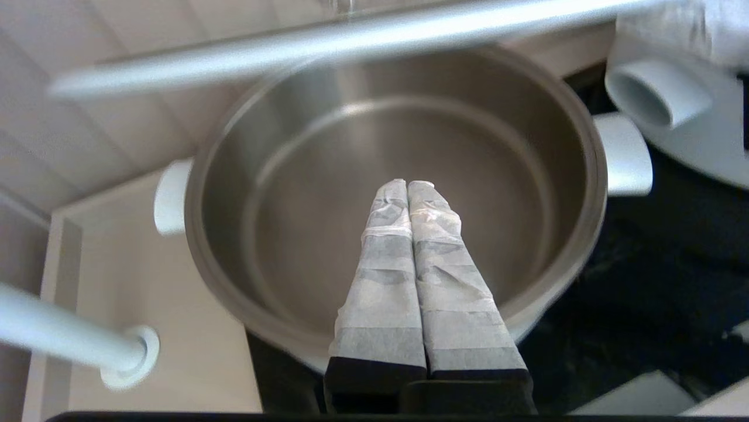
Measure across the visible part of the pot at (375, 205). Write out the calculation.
Physical span ≈ 36.3 cm
Endpoints: (187, 237), (649, 160)
Span in the image = √((649 - 187)² + (237 - 160)²) = 468 px
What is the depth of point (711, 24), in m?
0.322
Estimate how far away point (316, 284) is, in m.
0.363
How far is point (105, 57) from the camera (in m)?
0.377
